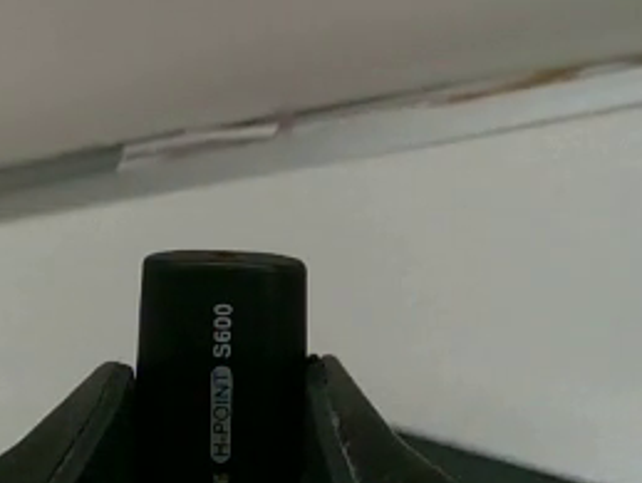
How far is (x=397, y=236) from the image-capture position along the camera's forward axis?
44.0cm

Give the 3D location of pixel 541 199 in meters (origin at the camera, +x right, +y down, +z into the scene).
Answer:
(0.096, -0.019, 0.439)

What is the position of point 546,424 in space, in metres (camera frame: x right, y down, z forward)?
(0.087, 0.071, 0.384)

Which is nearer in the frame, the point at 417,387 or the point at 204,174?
the point at 417,387

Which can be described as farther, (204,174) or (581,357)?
(204,174)

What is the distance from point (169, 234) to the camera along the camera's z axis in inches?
18.14

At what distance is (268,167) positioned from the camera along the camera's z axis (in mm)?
477

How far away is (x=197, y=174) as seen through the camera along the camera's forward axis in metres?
0.480

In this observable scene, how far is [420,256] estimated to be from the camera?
1.420ft

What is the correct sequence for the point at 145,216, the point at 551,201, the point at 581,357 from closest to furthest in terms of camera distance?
the point at 581,357 < the point at 551,201 < the point at 145,216

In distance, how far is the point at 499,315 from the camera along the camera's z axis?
0.412m

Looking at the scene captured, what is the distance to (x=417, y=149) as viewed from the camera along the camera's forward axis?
46.5cm

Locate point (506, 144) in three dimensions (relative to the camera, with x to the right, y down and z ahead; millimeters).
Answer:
(85, -44, 458)

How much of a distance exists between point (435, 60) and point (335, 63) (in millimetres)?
48

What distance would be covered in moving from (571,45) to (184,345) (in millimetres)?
388

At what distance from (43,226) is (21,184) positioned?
3.5cm

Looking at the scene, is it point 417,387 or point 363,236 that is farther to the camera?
point 363,236

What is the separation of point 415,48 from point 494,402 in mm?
179

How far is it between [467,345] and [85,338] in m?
0.169

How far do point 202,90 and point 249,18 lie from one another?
0.051 metres

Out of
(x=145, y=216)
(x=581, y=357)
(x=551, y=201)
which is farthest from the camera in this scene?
(x=145, y=216)

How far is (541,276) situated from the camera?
41.9 centimetres

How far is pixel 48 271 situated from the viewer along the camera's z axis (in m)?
0.460
